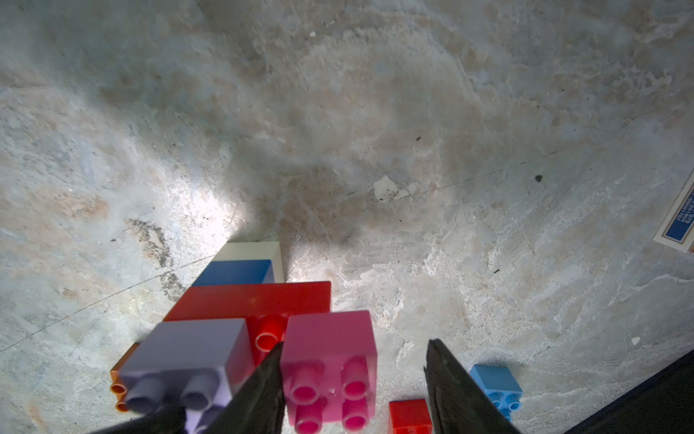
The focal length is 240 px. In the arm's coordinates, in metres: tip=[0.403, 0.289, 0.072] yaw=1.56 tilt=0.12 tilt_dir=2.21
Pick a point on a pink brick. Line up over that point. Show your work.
Pink brick: pixel (328, 353)
Spot straight below the gripper: (355, 353)
Error right in the image ≈ -0.010 m
Error up in the image ≈ 0.014 m
Image right, in the arm's axes = (cos(yaw), sin(yaw)) = (cos(1.56), sin(1.56)) = (0.011, 1.000)
Image up, in the arm's axes = (-sin(yaw), cos(yaw)) = (-1.000, 0.011)
Move = error right × image right + error up × image up = -0.010 × (0.011, 1.000) + 0.014 × (-1.000, 0.011) = (-0.014, -0.010) m
New position = tip + move = (0.403, 0.289) + (-0.014, -0.010) = (0.389, 0.279) m
Distance to move = √((-0.014)² + (-0.010)²) = 0.017 m
Already lined up (within 0.02 m)? 0.017 < 0.02, so yes
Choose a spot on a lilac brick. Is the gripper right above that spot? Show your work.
Lilac brick: pixel (188, 349)
Spot straight below the gripper: (355, 353)
Error right in the image ≈ -0.058 m
Error up in the image ≈ 0.011 m
Image right, in the arm's axes = (cos(yaw), sin(yaw)) = (cos(1.56), sin(1.56)) = (0.011, 1.000)
Image up, in the arm's axes = (-sin(yaw), cos(yaw)) = (-1.000, 0.011)
Move = error right × image right + error up × image up = -0.058 × (0.011, 1.000) + 0.011 × (-1.000, 0.011) = (-0.012, -0.058) m
New position = tip + move = (0.403, 0.289) + (-0.012, -0.058) = (0.391, 0.231) m
Distance to move = √((-0.012)² + (-0.058)²) = 0.059 m
Lined up (within 0.02 m)? 0.059 ≥ 0.02, so no
